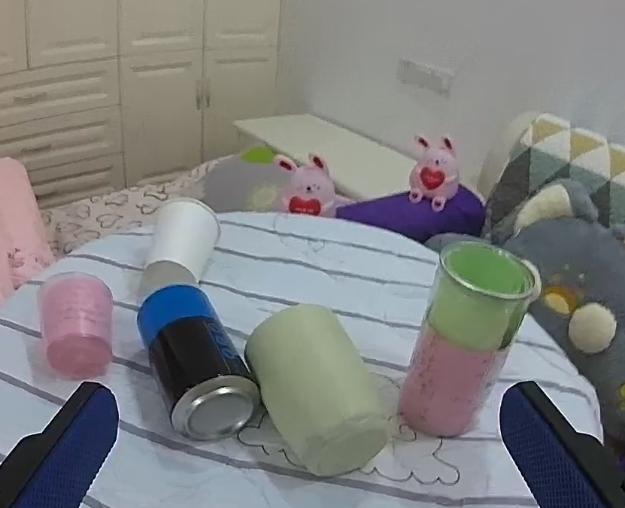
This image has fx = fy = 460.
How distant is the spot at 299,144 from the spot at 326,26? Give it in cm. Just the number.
61
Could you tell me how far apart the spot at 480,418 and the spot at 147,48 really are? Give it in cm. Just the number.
196
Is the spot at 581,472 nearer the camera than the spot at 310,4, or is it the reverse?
spot at 581,472
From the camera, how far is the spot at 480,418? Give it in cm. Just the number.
34
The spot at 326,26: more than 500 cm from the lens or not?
No
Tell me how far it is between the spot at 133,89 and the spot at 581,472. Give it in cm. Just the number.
210
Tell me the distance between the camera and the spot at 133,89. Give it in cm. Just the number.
184
